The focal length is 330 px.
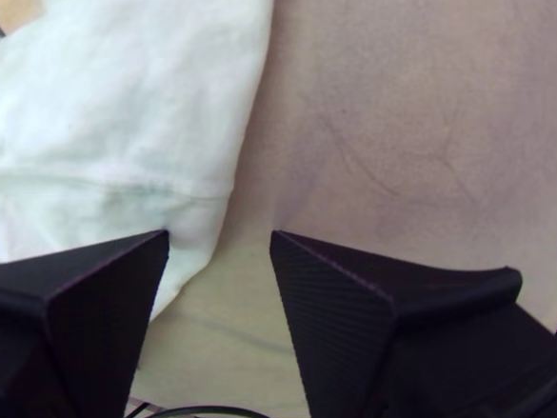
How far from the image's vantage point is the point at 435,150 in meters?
0.100

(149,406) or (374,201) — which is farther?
(149,406)

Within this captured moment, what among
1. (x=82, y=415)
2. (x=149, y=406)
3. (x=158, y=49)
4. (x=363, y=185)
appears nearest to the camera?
(x=82, y=415)

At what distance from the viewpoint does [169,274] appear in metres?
0.129

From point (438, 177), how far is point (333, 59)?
0.054 metres

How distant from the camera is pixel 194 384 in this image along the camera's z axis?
0.188 m

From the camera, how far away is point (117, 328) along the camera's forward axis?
0.067 metres

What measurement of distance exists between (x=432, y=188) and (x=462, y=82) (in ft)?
0.122

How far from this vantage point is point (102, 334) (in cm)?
5.9

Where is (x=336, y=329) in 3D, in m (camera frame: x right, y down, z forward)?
(0.013, 0.026, 0.067)

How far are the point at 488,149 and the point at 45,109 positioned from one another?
0.156 meters

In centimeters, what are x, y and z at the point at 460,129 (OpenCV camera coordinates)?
(6.2, -2.3, 9.6)

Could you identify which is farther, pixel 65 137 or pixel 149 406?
pixel 149 406

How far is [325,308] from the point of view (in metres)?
0.073

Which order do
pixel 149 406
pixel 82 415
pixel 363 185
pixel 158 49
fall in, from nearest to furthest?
pixel 82 415 → pixel 158 49 → pixel 363 185 → pixel 149 406

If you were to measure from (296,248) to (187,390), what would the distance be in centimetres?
16.8

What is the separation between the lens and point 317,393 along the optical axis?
0.258 feet

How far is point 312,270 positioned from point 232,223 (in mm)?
51

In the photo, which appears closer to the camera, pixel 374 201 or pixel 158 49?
pixel 158 49

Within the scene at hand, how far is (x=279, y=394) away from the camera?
18.1 centimetres

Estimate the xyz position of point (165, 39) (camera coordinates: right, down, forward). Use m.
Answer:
(-0.031, -0.047, 0.079)

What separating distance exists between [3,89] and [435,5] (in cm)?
16.1

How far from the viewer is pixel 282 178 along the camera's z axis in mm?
111
